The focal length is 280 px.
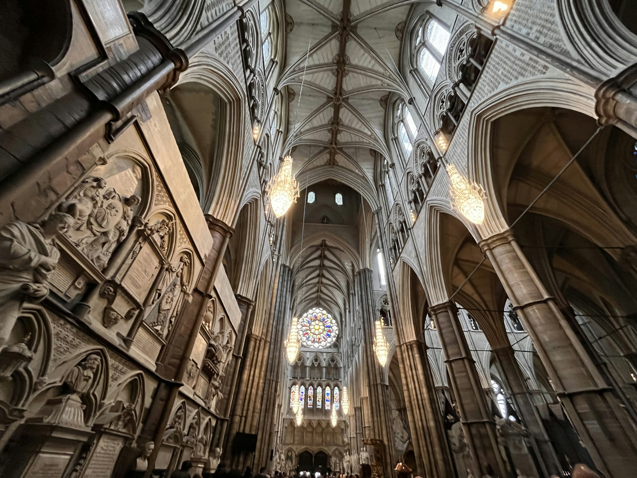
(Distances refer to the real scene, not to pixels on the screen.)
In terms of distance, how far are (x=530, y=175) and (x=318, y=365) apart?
28.2 metres

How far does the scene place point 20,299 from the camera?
230 centimetres

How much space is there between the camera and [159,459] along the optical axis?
4.99 metres

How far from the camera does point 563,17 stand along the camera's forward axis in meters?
5.26

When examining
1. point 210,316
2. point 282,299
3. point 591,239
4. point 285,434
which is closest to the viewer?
point 210,316

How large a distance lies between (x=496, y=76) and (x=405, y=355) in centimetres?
1105

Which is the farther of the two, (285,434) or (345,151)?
(285,434)

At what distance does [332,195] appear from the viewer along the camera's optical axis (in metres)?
25.9

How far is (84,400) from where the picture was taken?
3.24 metres

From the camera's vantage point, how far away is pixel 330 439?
90.9 ft

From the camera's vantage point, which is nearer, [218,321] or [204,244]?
[204,244]

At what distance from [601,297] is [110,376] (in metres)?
17.8

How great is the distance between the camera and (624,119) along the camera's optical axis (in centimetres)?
413

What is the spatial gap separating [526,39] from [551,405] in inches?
601

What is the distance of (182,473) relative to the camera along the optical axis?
9.74 ft

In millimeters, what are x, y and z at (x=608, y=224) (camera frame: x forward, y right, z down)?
(8788, 9048, -433)

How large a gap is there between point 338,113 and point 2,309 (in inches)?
667

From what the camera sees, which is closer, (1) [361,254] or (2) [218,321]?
(2) [218,321]

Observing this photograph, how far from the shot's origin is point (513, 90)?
668cm

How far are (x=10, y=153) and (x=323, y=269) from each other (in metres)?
27.8

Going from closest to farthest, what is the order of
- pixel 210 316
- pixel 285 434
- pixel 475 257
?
pixel 210 316 → pixel 475 257 → pixel 285 434

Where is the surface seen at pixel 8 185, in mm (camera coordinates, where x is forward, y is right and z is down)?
(2197, -2389, -410)

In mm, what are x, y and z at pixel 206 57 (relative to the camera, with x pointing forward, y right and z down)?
(6246, -2443, -3966)
